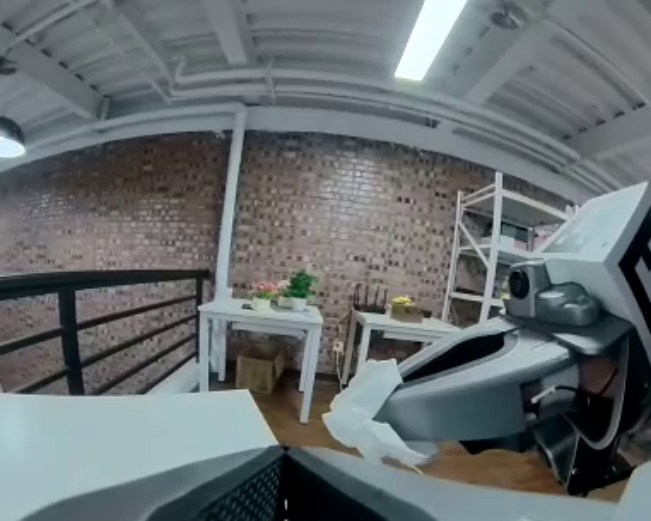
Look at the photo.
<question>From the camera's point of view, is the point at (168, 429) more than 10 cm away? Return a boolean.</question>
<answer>True</answer>
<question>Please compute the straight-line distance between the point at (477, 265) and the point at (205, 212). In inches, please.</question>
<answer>109.9 in or so.</answer>
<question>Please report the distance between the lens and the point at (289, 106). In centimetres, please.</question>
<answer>255.6 cm or so.</answer>
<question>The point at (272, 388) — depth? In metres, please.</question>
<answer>Looks like 1.939 m.</answer>
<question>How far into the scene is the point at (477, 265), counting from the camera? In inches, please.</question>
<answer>Looks like 102.1 in.</answer>
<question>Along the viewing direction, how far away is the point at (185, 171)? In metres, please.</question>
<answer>Roughly 2.449 m.</answer>
